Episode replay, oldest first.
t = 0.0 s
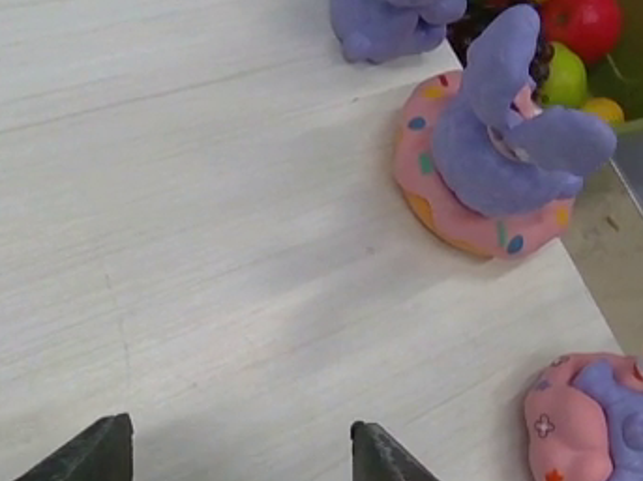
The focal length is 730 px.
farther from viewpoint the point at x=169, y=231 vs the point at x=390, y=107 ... point at x=390, y=107
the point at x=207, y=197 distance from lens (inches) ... 7.8
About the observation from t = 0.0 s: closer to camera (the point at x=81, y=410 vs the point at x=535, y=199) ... point at x=81, y=410
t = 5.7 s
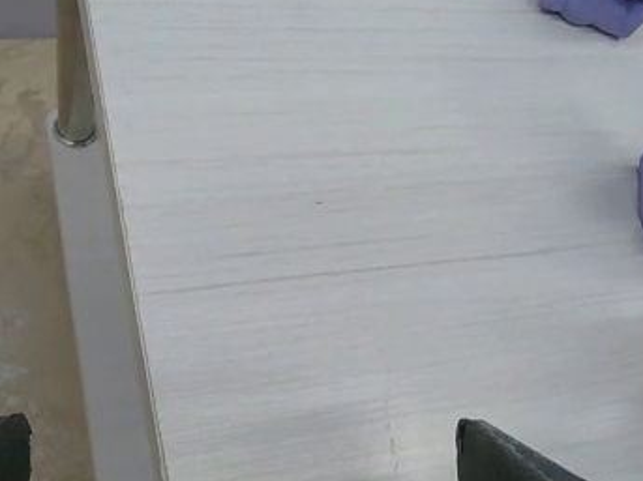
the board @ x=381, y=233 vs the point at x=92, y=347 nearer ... board @ x=381, y=233
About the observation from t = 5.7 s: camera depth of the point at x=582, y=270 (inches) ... 8.4
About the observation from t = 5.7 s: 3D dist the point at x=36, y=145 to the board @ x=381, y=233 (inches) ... 17.4
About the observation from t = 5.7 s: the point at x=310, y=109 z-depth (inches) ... 8.3
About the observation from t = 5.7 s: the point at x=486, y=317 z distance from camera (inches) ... 7.8
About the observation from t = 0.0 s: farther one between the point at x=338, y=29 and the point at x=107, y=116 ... point at x=338, y=29
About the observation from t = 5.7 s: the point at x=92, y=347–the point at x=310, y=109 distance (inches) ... 11.4
